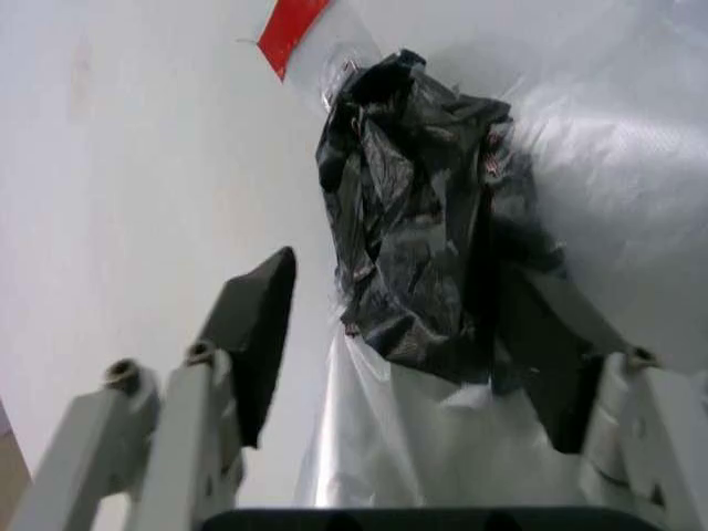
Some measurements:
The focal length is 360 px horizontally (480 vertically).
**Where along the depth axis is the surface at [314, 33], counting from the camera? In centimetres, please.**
18.9

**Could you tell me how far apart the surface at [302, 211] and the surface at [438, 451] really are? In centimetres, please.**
12.3

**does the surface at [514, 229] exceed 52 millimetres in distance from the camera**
yes

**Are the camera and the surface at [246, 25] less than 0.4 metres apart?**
yes

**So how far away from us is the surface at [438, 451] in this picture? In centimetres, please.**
14.3

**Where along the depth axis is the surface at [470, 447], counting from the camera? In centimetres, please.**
14.0

